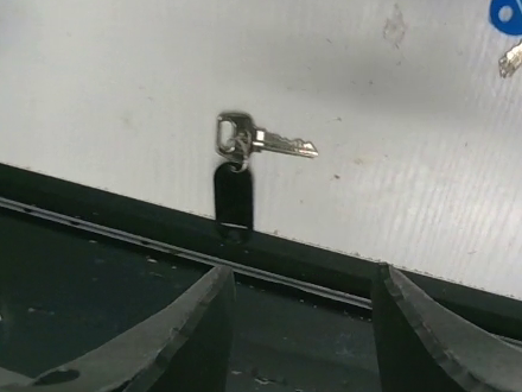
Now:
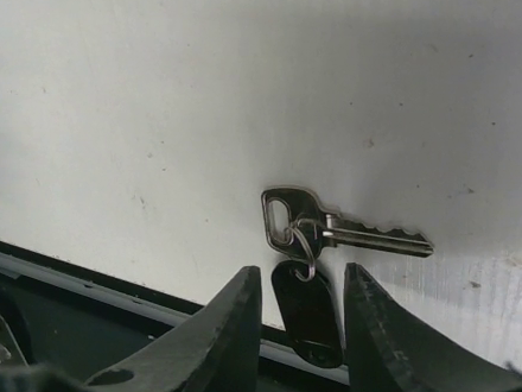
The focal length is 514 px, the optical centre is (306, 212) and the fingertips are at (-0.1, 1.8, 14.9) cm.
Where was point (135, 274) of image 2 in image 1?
[98, 180]
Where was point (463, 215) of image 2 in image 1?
[334, 133]
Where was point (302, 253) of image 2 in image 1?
[238, 156]
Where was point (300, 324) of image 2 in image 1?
[226, 210]
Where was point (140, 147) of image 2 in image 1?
[135, 82]
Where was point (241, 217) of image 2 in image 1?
[200, 133]
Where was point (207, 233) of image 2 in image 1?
[171, 145]
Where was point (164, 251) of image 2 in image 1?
[132, 159]
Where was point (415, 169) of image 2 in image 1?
[312, 105]
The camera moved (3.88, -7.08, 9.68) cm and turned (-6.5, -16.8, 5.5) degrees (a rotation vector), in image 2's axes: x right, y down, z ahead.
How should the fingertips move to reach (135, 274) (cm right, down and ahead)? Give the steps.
Match in image 1: (98, 180)
Lens distortion: small
Corrected for the turn = (98, 180) rotated by (6.5, 16.8, -5.5) degrees = (253, 137)
Parallax in y = 137 - 274 = -137 px
Pixels from centre = 137 - 212 = -75 px
Depth = (focal length * move down - pixels from centre * move ahead) / parallax = (514 * (-7.08) - (-75) * 9.68) / (-137) = (-3639.12 - (-726)) / (-137) = -2913.12 / (-137) = 21.3 cm
Right of the camera = (x - centre x) * depth / focal length = (135 - 306) * 21.3 / 514 = -7.1 cm
Down from the camera = (y - centre y) * depth / focal length = (274 - 212) * 21.3 / 514 = 2.6 cm
Offset = (right, down, depth) - fingertips = (-7.1, 2.6, 21.3) - (-0.1, 1.8, 14.9) = (-7.0, 0.8, 6.4) cm
Would closing now pinch that exact spot? no
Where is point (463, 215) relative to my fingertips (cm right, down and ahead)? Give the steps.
Match in image 1: (334, 133)
Lens distortion: small
Corrected for the turn = (334, 133) rotated by (6.5, 16.8, -5.5) degrees = (483, 55)
Parallax in y = 55 - 215 = -160 px
Pixels from centre = 55 - 212 = -157 px
Depth = (focal length * move down - pixels from centre * move ahead) / parallax = (514 * (-7.08) - (-157) * 9.68) / (-160) = (-3639.12 - (-1519.76)) / (-160) = -2119.36 / (-160) = 13.2 cm
Right of the camera = (x - centre x) * depth / focal length = (463 - 306) * 13.2 / 514 = 4.0 cm
Down from the camera = (y - centre y) * depth / focal length = (215 - 212) * 13.2 / 514 = 0.1 cm
Offset = (right, down, depth) - fingertips = (4.0, 0.1, 13.2) - (-0.1, 1.8, 14.9) = (4.1, -1.7, -1.7) cm
Would closing now pinch that exact spot? no
